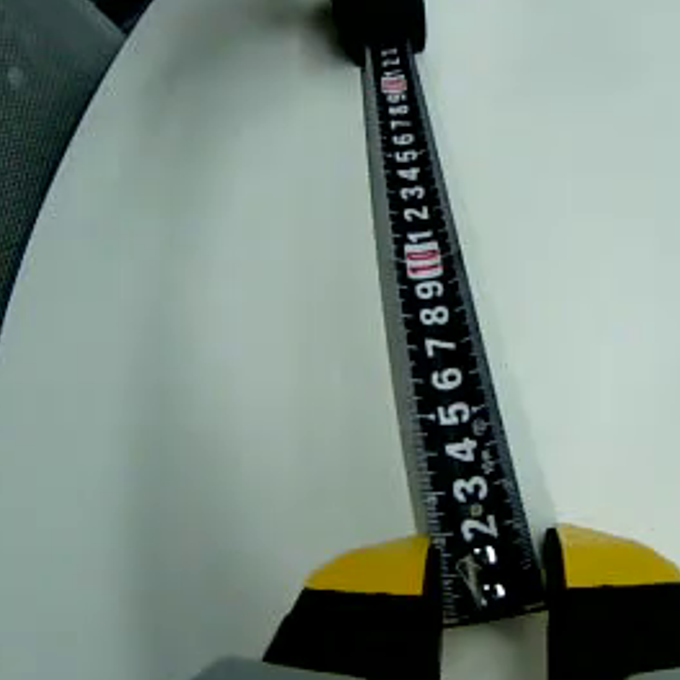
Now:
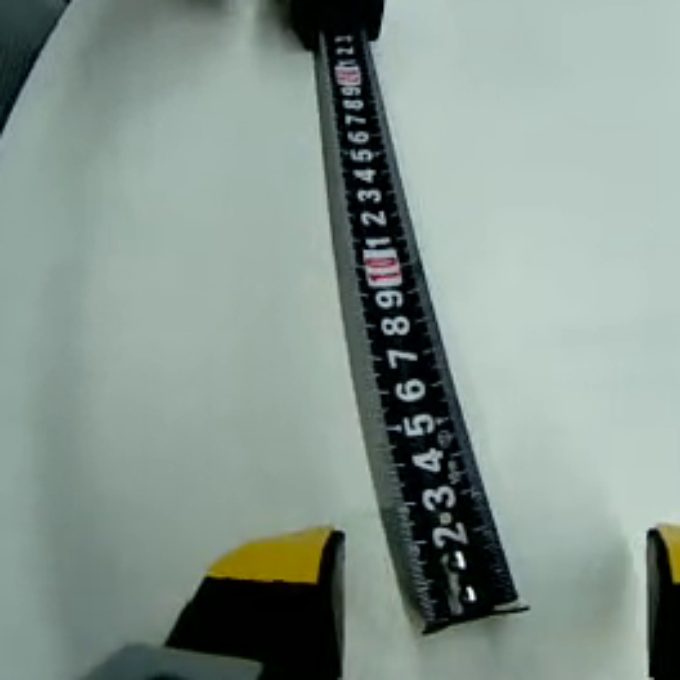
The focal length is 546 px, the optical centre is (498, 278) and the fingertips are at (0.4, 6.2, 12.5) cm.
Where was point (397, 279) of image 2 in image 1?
[438, 270]
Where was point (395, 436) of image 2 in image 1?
[427, 425]
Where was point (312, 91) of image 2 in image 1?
[359, 102]
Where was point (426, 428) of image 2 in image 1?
[460, 417]
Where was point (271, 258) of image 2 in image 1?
[318, 256]
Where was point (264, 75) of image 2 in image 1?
[315, 93]
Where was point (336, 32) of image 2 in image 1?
[381, 46]
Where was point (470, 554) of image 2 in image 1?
[500, 548]
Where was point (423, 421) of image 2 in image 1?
[458, 409]
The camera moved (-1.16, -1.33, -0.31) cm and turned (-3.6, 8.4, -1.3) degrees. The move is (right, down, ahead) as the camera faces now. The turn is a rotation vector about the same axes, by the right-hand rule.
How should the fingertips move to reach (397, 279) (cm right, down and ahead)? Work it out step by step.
In image 1: (438, 270)
Lens distortion: small
With the camera's turn undone = (438, 270) rotated by (3.6, -8.4, 1.3) degrees = (355, 233)
Disparity in y = 233 − 279 = -46 px
Pixels from centre = 233 − 278 = -45 px
Depth = (focal length × move down − pixels from centre × move ahead) ÷ disparity = (546 × (-1.33) − (-45) × (-0.31)) ÷ (-46) = (-726.18 − 13.95) ÷ (-46) = -740.13 ÷ (-46) = 16.1 cm
Right of the camera = (x − centre x) × depth ÷ focal length = (397 − 498) × 16.1 ÷ 546 = -3.0 cm
Down from the camera = (y − centre y) × depth ÷ focal length = (279 − 278) × 16.1 ÷ 546 = 0.0 cm
Offset = (right, down, depth) − fingertips = (-3.0, 0.0, 16.1) − (0.4, 6.2, 12.5) = (-3.4, -6.2, 3.6) cm
Between the fingers? no
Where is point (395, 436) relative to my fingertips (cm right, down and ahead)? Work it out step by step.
In image 1: (427, 425)
Lens distortion: small
With the camera's turn undone = (427, 425) rotated by (3.6, -8.4, 1.3) degrees = (342, 390)
Disparity in x = 342 − 395 = -53 px
Pixels from centre = 342 − 498 = -156 px
Depth = (focal length × move right − pixels from centre × move ahead) ÷ disparity = (546 × (-1.16) − (-156) × (-0.31)) ÷ (-53) = (-633.36 − 48.36) ÷ (-53) = -681.72 ÷ (-53) = 12.9 cm
Right of the camera ≈ -2.5 cm
Down from the camera ≈ 3.9 cm
Offset = (right, down, depth) − fingertips = (-2.5, 3.9, 12.9) − (0.4, 6.2, 12.5) = (-2.9, -2.3, 0.4) cm
Between the fingers? no
